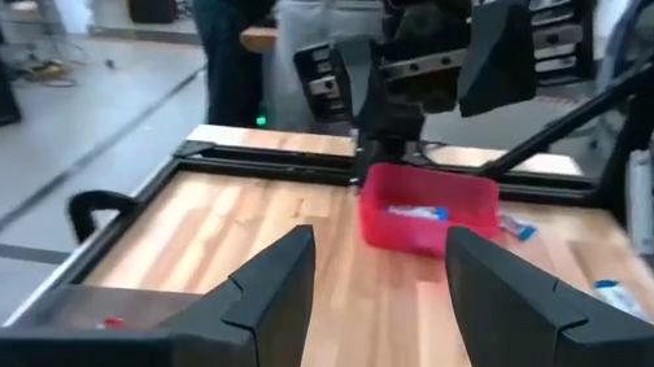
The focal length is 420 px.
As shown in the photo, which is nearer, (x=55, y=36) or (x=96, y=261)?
(x=96, y=261)

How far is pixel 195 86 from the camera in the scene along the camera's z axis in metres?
3.56

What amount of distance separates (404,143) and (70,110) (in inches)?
124.29

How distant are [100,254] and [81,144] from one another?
2479mm

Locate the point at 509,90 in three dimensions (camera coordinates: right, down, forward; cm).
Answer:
(10.1, -5.2, 22.6)

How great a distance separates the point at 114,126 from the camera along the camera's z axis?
2.91 meters

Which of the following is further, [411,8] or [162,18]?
[162,18]

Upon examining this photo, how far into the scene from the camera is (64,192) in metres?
2.22

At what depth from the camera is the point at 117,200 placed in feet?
2.01

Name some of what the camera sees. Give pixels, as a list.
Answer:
- red bin (428, 209)

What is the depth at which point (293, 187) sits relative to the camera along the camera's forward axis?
2.341ft

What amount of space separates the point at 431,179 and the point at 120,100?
3231 mm

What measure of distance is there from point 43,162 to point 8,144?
39.4cm

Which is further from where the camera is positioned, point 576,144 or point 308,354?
point 576,144

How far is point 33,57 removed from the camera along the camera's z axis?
3872 mm

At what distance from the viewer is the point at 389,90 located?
27.9 cm

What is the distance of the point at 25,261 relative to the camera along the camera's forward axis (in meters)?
1.77

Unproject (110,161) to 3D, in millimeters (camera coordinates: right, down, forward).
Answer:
(-1251, -129, 2491)
